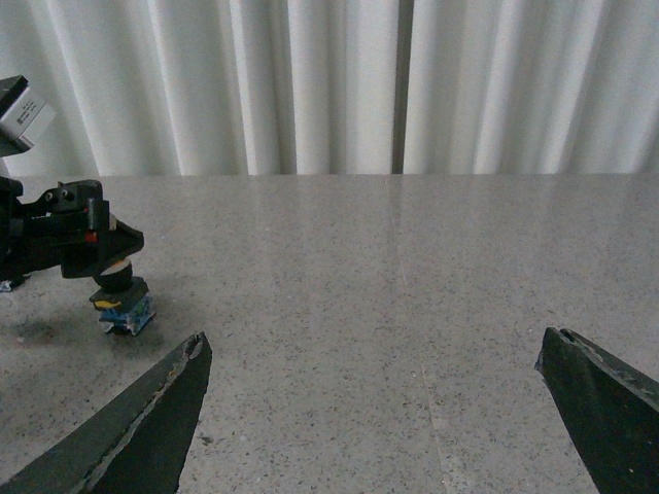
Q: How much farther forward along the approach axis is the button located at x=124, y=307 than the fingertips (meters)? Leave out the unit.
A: 0.185
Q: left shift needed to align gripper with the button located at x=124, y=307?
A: Yes
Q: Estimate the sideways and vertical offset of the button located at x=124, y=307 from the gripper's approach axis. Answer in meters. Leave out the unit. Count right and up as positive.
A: -0.174, -0.133
